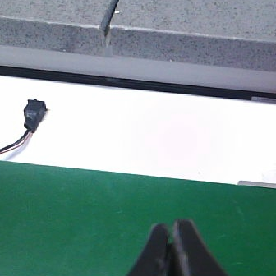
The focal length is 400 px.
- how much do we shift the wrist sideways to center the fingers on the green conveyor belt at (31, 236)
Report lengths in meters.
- left 0.108 meters
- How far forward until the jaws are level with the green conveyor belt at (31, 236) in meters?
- 0.166 meters
